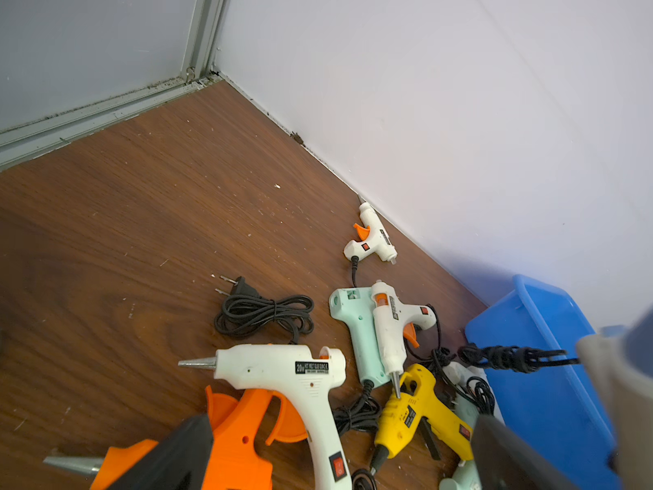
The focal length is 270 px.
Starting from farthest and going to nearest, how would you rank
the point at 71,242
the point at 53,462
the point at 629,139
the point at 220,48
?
1. the point at 220,48
2. the point at 629,139
3. the point at 71,242
4. the point at 53,462

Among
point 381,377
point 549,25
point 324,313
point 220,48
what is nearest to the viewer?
point 381,377

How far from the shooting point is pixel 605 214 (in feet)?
1.499

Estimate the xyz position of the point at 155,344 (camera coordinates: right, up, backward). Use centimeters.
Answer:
(-13.2, -7.3, -21.2)

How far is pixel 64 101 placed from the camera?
315 millimetres

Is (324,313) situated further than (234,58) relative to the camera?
No

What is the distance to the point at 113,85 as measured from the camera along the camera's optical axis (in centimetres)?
36.9

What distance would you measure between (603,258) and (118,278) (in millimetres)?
740

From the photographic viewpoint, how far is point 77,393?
0.174 meters

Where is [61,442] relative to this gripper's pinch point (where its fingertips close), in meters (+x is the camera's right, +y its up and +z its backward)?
(-0.159, -0.051, -0.067)

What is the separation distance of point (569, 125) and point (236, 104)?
1.691 feet

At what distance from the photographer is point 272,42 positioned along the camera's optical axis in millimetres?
481

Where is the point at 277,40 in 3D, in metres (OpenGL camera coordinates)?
(-0.080, 0.311, -0.478)

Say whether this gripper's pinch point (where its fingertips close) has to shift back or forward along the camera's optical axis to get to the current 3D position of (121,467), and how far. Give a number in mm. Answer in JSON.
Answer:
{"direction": "forward", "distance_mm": 60}

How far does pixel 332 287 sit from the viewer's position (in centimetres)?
35.7

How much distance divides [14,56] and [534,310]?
2.045 feet

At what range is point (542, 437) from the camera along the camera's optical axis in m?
0.348

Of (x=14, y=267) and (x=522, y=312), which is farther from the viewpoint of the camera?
(x=522, y=312)

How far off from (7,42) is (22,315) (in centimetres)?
21.6

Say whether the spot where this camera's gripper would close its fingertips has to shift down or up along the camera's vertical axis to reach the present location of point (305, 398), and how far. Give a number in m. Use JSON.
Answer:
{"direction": "down", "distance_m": 0.052}

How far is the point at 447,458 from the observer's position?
0.303 m

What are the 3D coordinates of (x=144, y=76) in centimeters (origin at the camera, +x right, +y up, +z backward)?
(-25.3, 21.7, -40.9)

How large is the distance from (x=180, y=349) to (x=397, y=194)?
1.494 feet

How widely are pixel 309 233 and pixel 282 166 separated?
0.402 feet

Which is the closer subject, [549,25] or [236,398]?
[236,398]

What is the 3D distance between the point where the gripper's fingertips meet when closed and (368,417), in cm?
19.6

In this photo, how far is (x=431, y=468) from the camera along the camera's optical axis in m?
0.285
